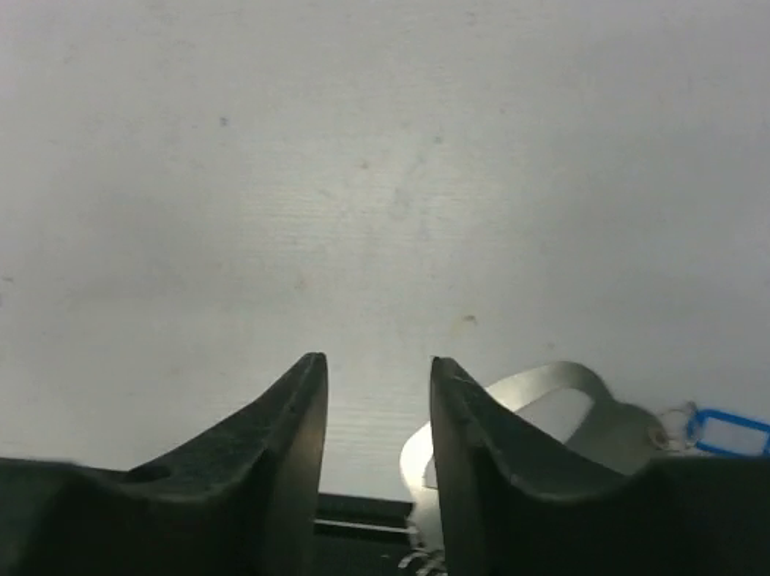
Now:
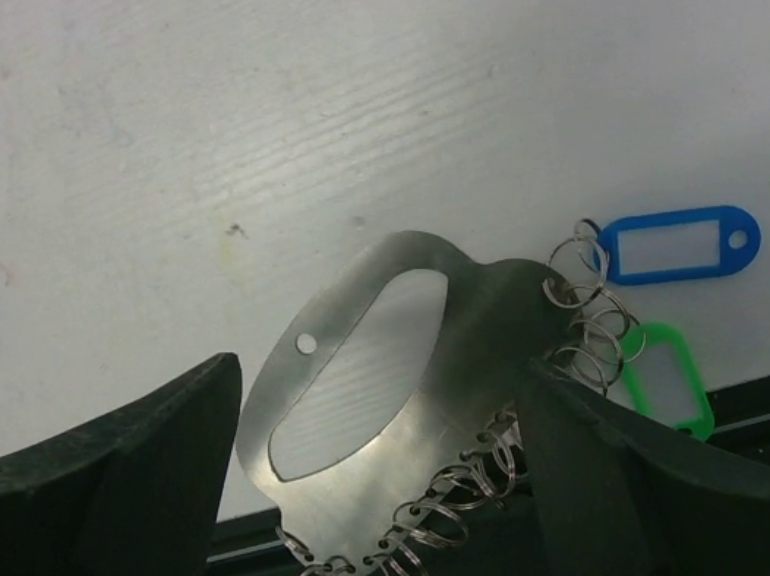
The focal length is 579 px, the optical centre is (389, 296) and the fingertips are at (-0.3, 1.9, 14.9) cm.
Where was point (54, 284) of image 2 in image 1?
[332, 300]
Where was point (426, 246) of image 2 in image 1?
[586, 378]
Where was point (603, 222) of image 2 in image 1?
[700, 407]
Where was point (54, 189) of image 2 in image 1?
[361, 244]
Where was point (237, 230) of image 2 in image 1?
[472, 319]
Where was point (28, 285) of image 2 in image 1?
[312, 294]
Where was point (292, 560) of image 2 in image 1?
[404, 542]
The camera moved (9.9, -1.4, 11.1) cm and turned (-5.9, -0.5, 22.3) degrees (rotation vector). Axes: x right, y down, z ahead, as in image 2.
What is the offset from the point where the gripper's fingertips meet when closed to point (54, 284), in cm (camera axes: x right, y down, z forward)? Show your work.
Same point in image 1: (332, 300)
Lens distortion: small
Corrected for the turn = (332, 300) rotated by (5.9, 0.5, -22.3) degrees = (331, 262)
Shift in x = 331 − 54 = 277 px
Pixels from centre = 331 − 389 = -58 px
Depth = (focal length × move right − pixels from centre × move ahead) / shift = (579 × 9.9 − (-58) × 11.1) / 277 = (5732.1 − (-643.8)) / 277 = 6375.9 / 277 = 23.0 cm
Right of the camera = (x − centre x) × depth / focal length = (54 − 389) × 23.0 / 579 = -13.3 cm
Down from the camera = (y − centre y) × depth / focal length = (284 − 296) × 23.0 / 579 = -0.5 cm
Offset = (right, down, depth) − fingertips = (-13.3, -0.5, 23.0) − (-0.3, 1.9, 14.9) = (-13.0, -2.4, 8.1) cm
Between the fingers? no
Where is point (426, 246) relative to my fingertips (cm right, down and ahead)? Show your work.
Same point in image 1: (586, 378)
Lens distortion: small
Corrected for the turn = (586, 378) rotated by (5.9, 0.5, -22.3) degrees = (596, 238)
Shift in x = 596 − 426 = 170 px
Pixels from centre = 596 − 389 = 207 px
Depth = (focal length × move right − pixels from centre × move ahead) / shift = (579 × 9.9 − 207 × 11.1) / 170 = (5732.1 − 2297.7) / 170 = 3434.4 / 170 = 20.2 cm
Right of the camera = (x − centre x) × depth / focal length = (426 − 389) × 20.2 / 579 = 1.3 cm
Down from the camera = (y − centre y) × depth / focal length = (246 − 296) × 20.2 / 579 = -1.7 cm
Offset = (right, down, depth) − fingertips = (1.3, -1.7, 20.2) − (-0.3, 1.9, 14.9) = (1.6, -3.6, 5.3) cm
Between the fingers? no
